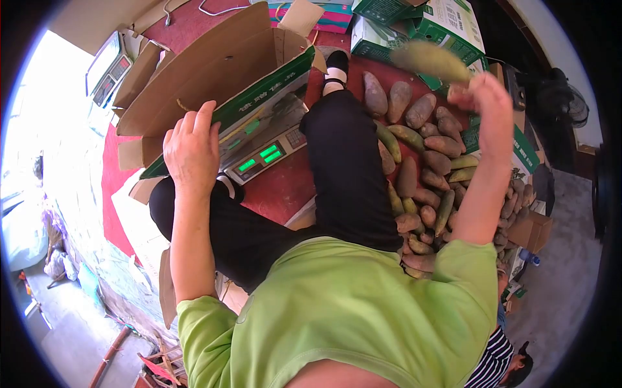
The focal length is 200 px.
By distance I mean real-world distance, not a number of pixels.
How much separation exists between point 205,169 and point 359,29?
666mm

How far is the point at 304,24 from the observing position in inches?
10.61

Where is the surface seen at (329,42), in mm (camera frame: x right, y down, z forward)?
(91, -581, 597)

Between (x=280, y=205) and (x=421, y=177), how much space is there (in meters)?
0.56

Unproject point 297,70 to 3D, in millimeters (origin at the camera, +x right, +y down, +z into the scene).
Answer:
(-13, -196, 273)

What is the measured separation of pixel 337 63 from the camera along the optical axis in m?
0.55

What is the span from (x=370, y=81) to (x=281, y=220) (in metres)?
0.60

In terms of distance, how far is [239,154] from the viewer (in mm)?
556

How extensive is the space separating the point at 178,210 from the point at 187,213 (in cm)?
1.5

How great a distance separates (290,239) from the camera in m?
0.42

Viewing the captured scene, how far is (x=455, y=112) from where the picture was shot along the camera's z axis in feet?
1.92

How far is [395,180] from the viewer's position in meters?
0.71

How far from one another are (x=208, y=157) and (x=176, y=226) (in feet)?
0.37

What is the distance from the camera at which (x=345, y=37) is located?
594mm

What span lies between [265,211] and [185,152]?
20.88 inches

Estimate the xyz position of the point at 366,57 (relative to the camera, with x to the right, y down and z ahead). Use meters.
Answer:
(0.236, -0.531, 0.615)

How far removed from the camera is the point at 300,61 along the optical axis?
0.770 ft

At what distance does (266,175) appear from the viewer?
683 mm
